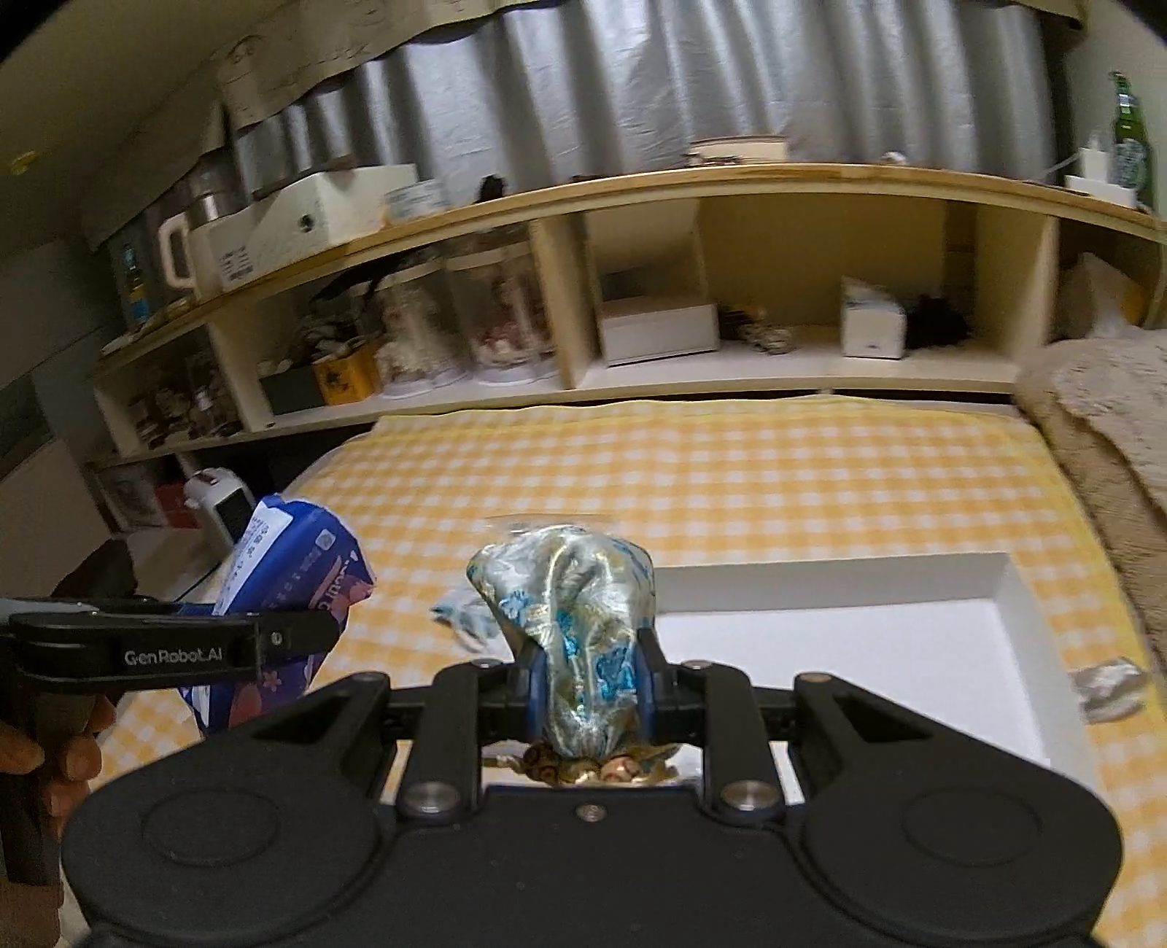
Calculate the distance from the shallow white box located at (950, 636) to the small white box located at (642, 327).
roughly 59.1 cm
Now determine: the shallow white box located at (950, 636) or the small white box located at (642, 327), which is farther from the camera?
the small white box
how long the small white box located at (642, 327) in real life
roughly 17.7 cm
